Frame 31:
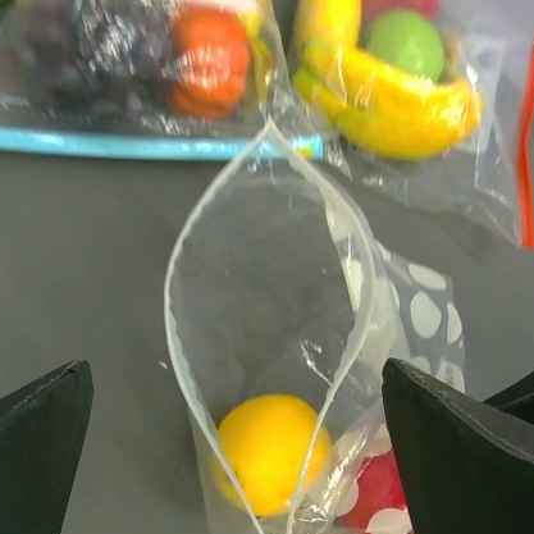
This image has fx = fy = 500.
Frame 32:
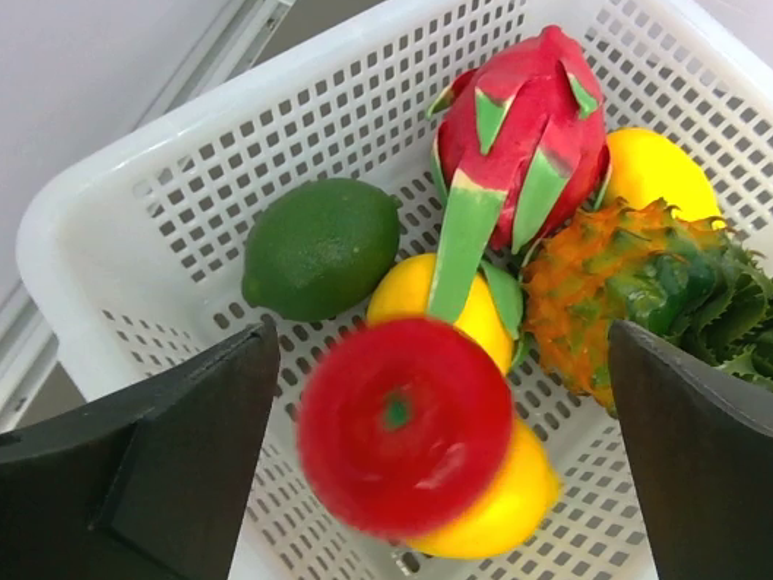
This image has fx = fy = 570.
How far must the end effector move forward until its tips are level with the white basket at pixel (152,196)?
Approximately 0.098 metres.
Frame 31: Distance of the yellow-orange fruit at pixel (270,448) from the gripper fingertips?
Approximately 0.138 metres.
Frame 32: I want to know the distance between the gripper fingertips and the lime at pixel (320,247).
Approximately 0.138 metres.
